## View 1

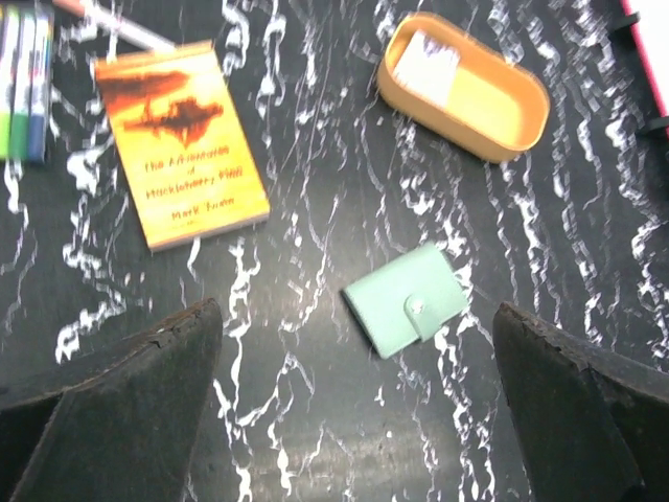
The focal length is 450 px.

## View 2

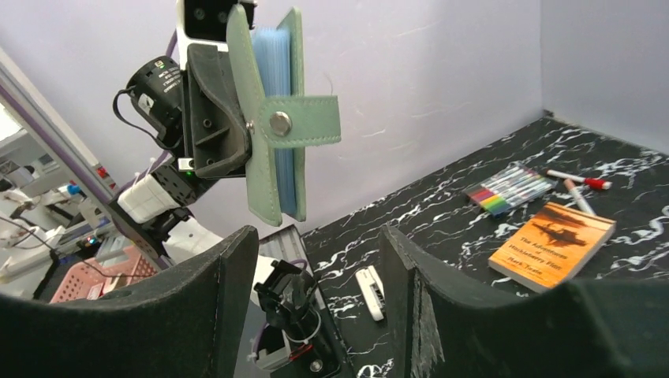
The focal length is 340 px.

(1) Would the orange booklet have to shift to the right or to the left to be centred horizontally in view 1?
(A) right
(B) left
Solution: A
